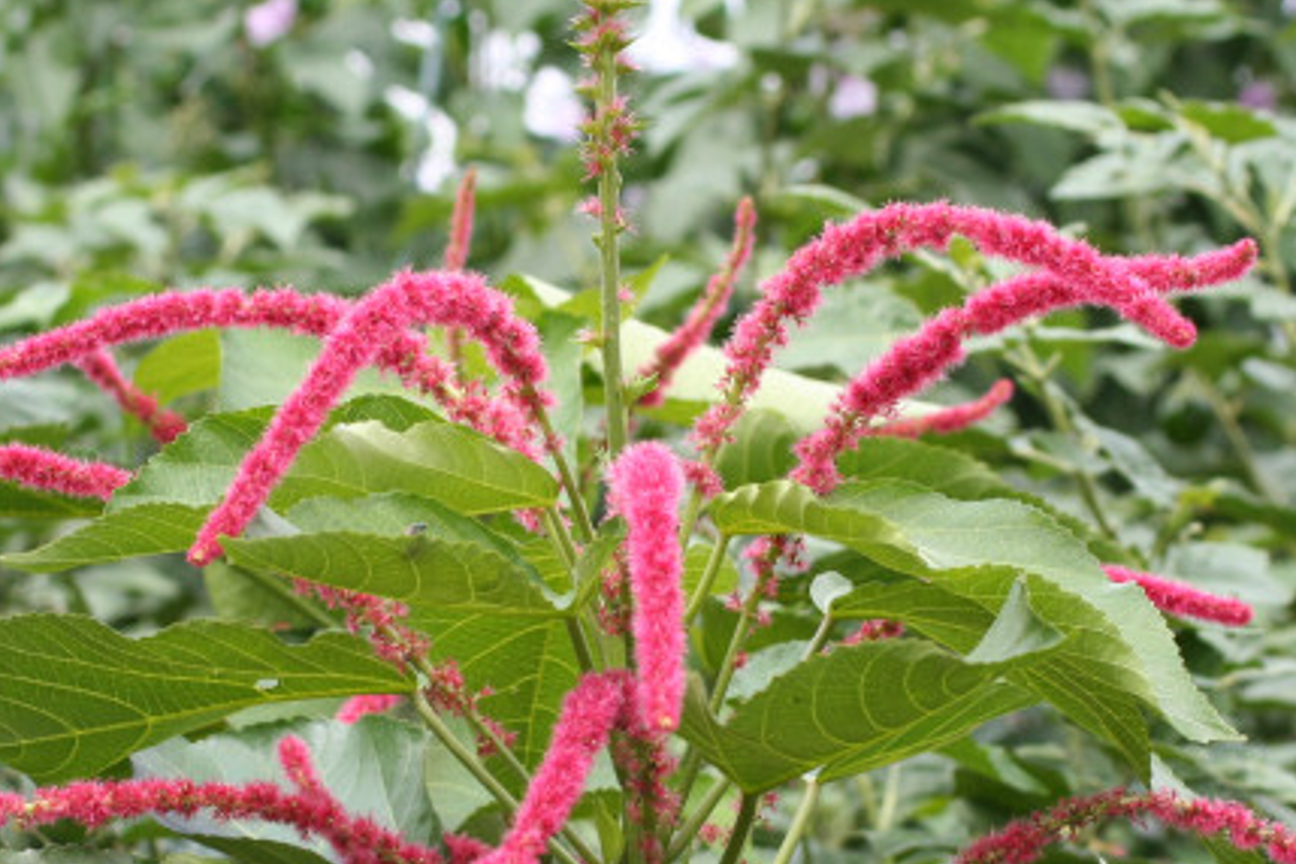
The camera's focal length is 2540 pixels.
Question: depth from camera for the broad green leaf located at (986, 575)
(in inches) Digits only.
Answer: 27.8

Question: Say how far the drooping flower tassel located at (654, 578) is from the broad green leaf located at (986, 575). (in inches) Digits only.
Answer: 4.0

